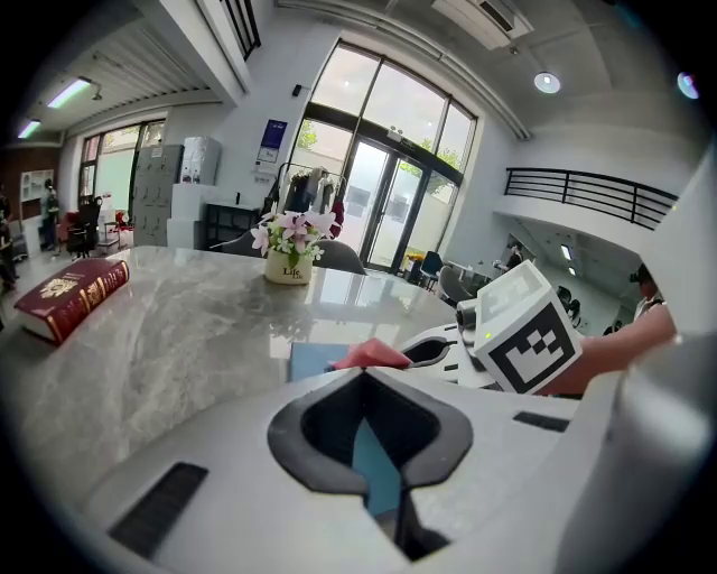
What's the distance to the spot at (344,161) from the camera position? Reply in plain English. The spot at (344,161) sits 102.4 inches from the camera.
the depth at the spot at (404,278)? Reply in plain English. The photo places the spot at (404,278) at a depth of 139.3 inches.
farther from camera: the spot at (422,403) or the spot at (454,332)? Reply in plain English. Of the spot at (422,403) and the spot at (454,332), the one with the larger depth is the spot at (454,332).
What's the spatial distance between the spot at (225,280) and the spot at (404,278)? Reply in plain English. The spot at (225,280) and the spot at (404,278) are 136.0 inches apart.
